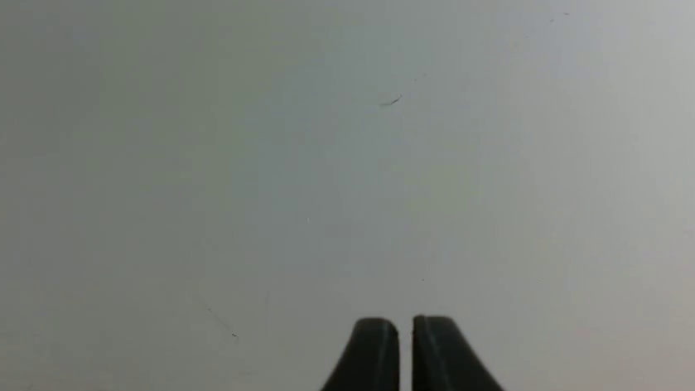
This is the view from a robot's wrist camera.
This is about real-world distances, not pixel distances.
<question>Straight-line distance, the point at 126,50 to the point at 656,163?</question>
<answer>Somewhere around 273 mm.</answer>
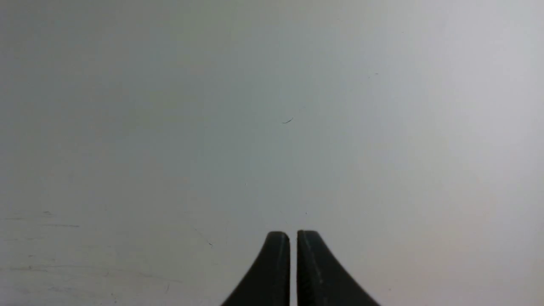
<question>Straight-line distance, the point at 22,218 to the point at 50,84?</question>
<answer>Somewhere around 113 mm.</answer>
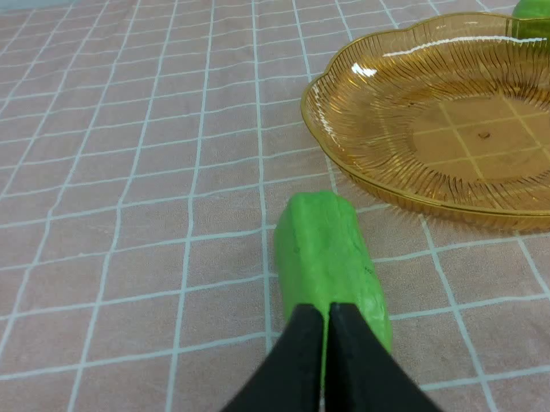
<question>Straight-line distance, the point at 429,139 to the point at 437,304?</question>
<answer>Somewhere around 136 mm.</answer>
